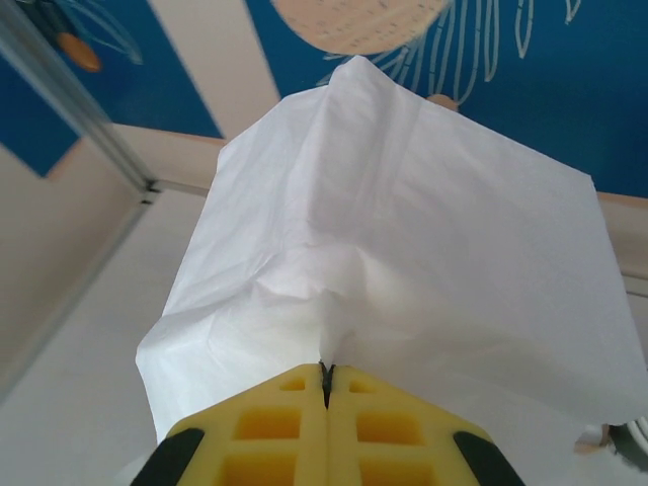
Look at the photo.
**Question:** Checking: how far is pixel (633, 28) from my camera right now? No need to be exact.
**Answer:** 28 centimeters

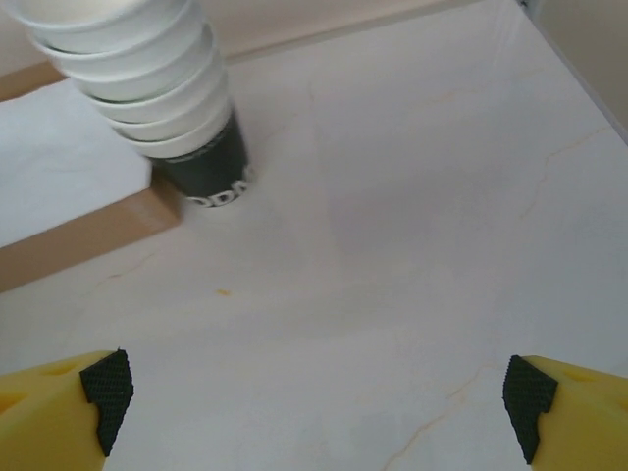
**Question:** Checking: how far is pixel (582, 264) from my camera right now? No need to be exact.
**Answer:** 28 centimeters

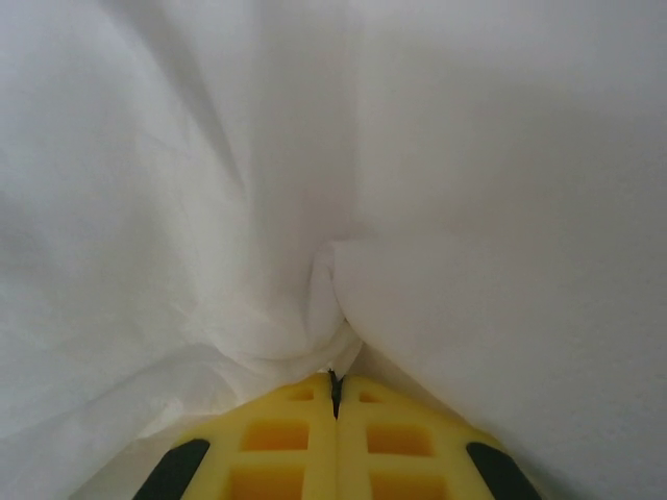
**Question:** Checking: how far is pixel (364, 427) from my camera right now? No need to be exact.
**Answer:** 7 centimeters

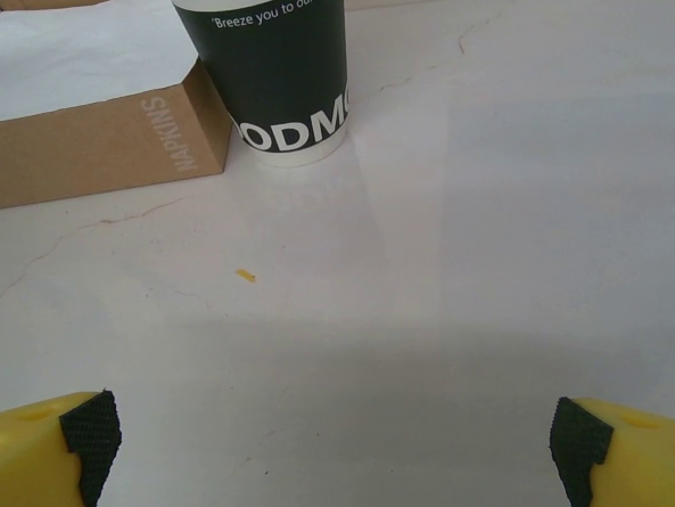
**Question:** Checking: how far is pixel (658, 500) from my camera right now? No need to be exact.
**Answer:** 7 centimeters

